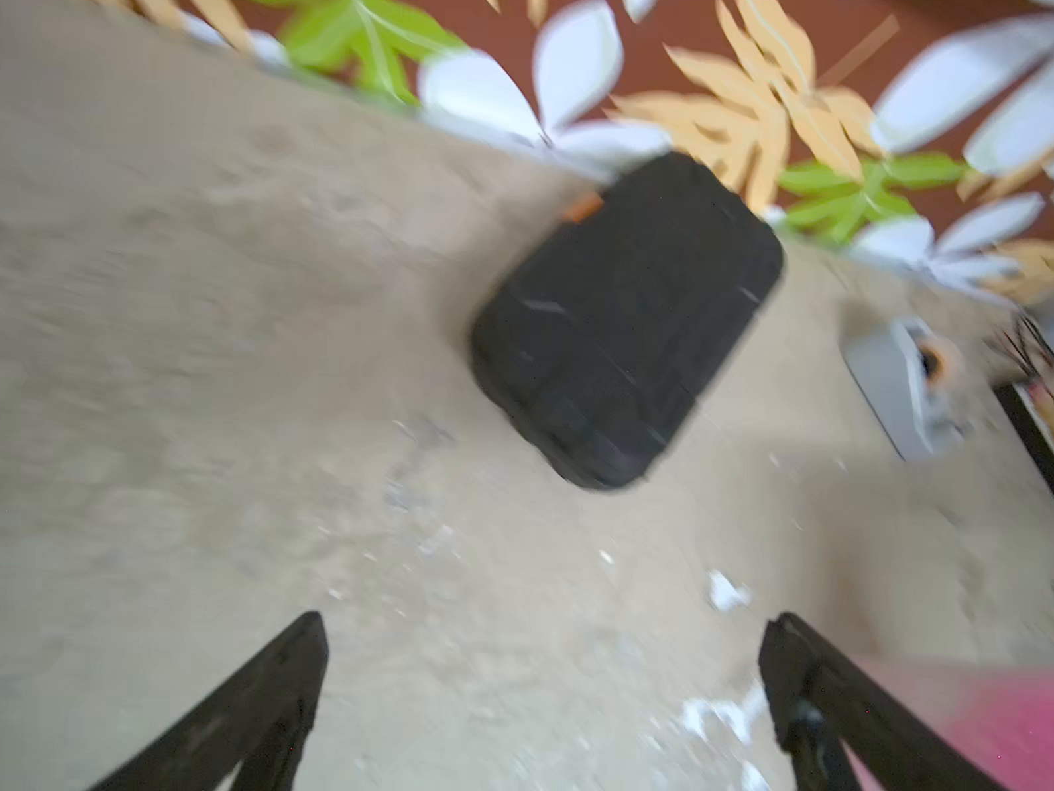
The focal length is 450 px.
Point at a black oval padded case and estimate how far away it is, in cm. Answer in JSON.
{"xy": [625, 319], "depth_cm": 27.1}
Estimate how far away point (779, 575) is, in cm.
32.2
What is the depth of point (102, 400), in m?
0.230
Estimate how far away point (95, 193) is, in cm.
26.6
